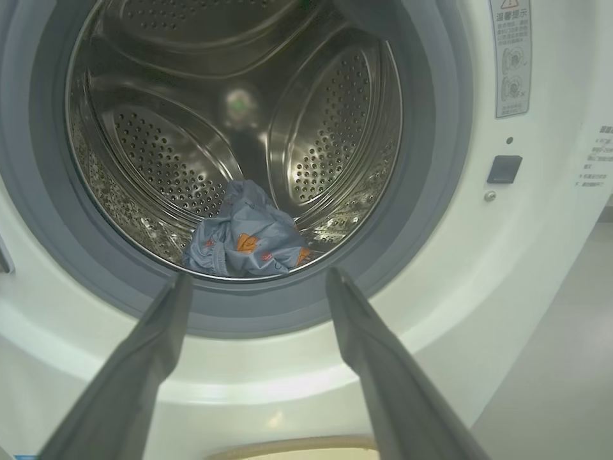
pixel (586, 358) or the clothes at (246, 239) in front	The clothes at (246, 239)
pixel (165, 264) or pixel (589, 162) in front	Pixel (589, 162)
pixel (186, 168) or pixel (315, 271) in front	Pixel (315, 271)
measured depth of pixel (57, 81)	222 mm
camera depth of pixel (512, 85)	237 mm
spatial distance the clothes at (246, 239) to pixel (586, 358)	809 mm
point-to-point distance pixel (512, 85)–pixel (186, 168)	496 mm
